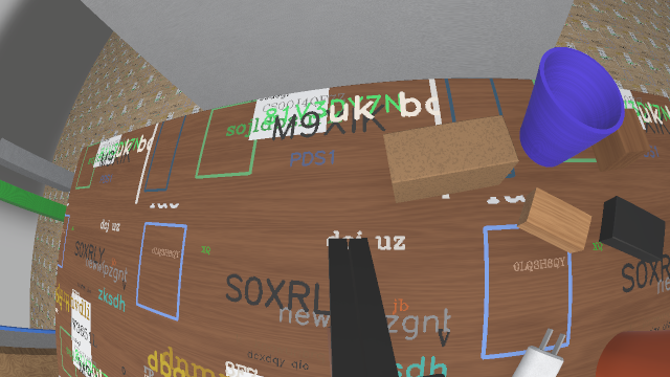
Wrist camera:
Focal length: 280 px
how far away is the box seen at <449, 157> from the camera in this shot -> Approx. 154 mm.
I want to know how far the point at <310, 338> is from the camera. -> Approx. 185 mm.
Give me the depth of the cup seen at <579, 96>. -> Approx. 143 mm.
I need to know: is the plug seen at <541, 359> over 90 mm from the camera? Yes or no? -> Yes.
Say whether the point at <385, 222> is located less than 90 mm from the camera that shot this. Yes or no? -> No.
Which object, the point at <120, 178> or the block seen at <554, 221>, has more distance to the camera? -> The point at <120, 178>.
